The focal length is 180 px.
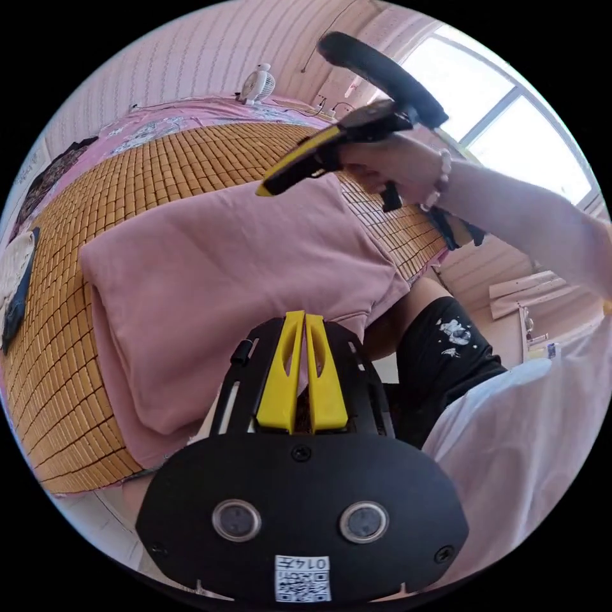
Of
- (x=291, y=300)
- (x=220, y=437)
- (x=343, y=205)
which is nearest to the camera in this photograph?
(x=220, y=437)

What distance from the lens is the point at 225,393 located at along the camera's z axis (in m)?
0.067

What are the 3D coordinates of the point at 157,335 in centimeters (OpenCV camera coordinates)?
(-18.6, 2.7, 17.3)

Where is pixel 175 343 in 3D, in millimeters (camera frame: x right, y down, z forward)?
(-161, 37, 179)

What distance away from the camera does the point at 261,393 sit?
2.73 inches

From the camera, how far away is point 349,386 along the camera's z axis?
7.4 cm

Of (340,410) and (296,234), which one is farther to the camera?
(296,234)

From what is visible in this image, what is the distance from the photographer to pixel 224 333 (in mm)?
206

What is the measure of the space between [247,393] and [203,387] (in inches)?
6.10

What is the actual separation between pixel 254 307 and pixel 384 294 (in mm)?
238

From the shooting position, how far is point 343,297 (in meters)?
0.285

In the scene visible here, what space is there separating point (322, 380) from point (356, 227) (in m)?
0.349

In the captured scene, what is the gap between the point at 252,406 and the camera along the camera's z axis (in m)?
0.064

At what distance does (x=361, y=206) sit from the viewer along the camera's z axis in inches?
17.42

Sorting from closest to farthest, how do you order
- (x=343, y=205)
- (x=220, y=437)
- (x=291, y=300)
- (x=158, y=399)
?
(x=220, y=437) < (x=158, y=399) < (x=291, y=300) < (x=343, y=205)

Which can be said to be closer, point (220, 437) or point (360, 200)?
point (220, 437)

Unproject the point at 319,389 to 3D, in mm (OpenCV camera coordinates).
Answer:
(5, 33, 72)

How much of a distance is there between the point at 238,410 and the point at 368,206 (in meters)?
0.565

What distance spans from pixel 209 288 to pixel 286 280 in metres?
0.109

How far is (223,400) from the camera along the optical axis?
0.065 meters

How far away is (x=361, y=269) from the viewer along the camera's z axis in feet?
1.041

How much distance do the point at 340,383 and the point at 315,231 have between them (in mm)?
295
